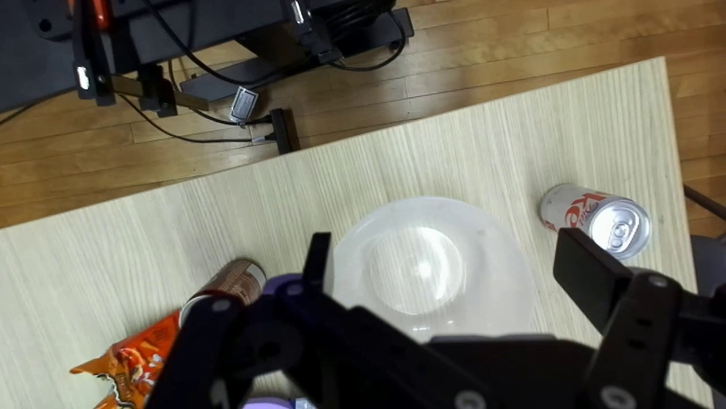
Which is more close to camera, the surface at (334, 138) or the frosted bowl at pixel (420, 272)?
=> The frosted bowl at pixel (420, 272) is the nearer one.
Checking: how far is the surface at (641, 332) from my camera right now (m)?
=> The depth is 0.085 metres.
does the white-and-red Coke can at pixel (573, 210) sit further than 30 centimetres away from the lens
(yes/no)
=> Yes
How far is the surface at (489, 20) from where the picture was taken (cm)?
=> 111.8 centimetres.
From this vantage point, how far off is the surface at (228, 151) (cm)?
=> The surface at (228, 151) sits about 119.4 centimetres away.
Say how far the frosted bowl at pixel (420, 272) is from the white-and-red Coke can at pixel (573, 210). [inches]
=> ~6.8 inches
